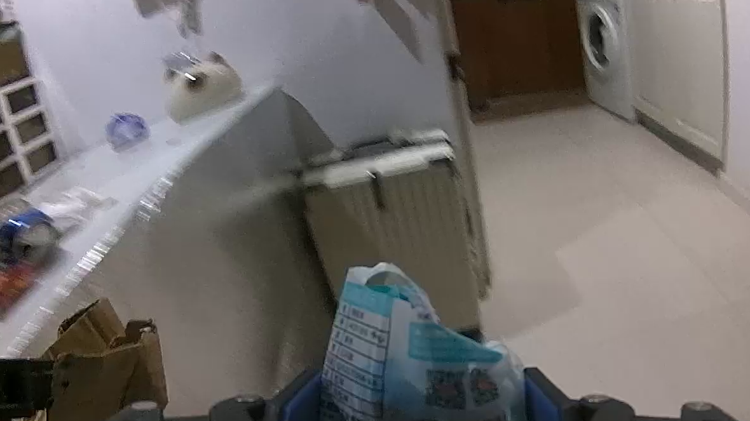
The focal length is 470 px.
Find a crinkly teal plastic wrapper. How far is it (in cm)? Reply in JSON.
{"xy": [420, 409], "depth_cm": 11.1}
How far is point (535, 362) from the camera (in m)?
1.160
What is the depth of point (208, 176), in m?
0.614
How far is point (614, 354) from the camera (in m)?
1.115
